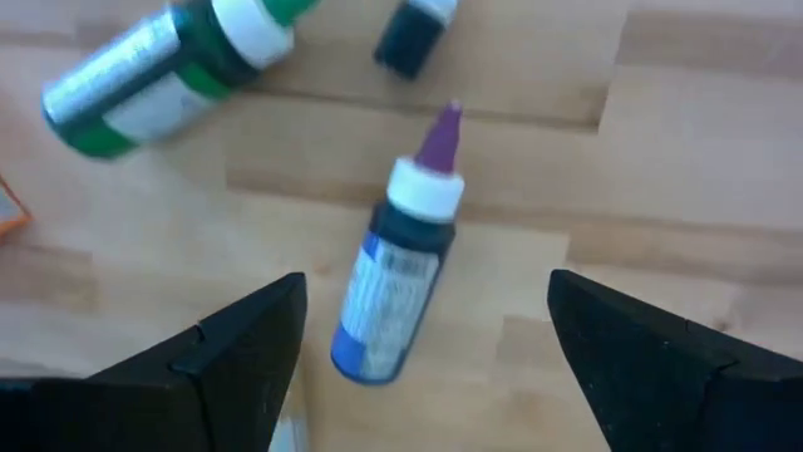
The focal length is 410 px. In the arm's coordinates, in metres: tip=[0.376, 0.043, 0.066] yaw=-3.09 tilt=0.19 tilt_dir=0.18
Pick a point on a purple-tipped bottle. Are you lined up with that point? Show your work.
Purple-tipped bottle: pixel (398, 271)
Spot straight below the gripper: (450, 227)
Error right in the image ≈ -0.019 m
Error up in the image ≈ -0.017 m
Image right, in the arm's axes = (cos(yaw), sin(yaw)) = (cos(-3.09), sin(-3.09)) = (-0.999, -0.052)
Image up, in the arm's axes = (-sin(yaw), cos(yaw)) = (0.052, -0.999)
Move = error right × image right + error up × image up = -0.019 × (-0.999, -0.052) + (-0.017) × (0.052, -0.999) = (0.018, 0.018) m
Goal = tip + move = (0.376, 0.043) + (0.018, 0.018) = (0.394, 0.061) m
Distance to move = √(0.018² + 0.018²) = 0.025 m
Lined up (within 0.02 m)? 0.025 ≥ 0.02, so no
